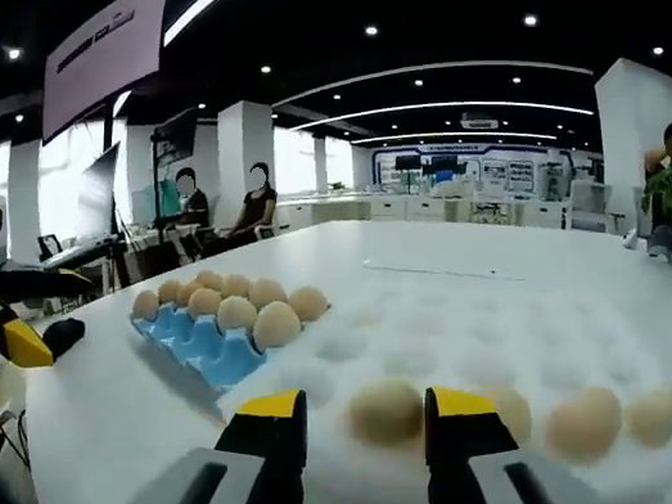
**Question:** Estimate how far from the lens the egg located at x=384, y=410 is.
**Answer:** That's 0.110 m.

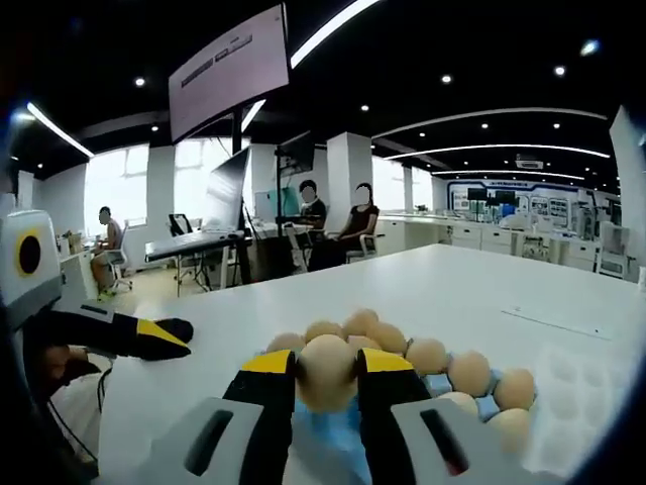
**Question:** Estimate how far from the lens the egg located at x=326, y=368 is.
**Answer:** That's 0.102 m.

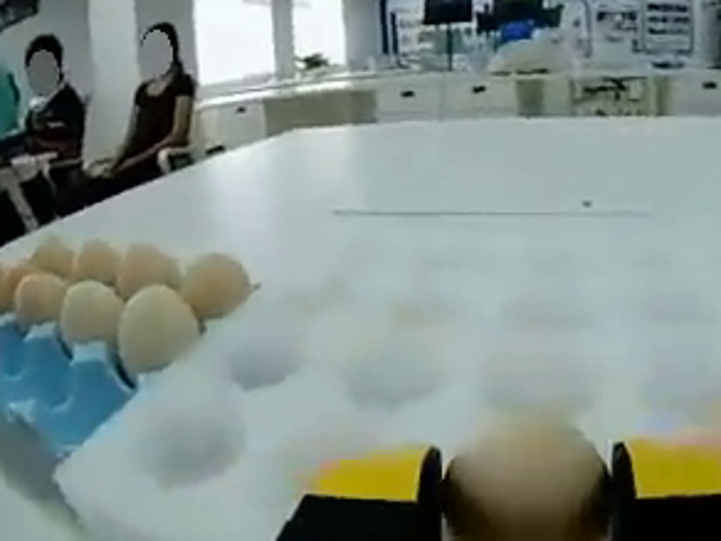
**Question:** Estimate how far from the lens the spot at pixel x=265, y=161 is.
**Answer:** That's 0.839 m.

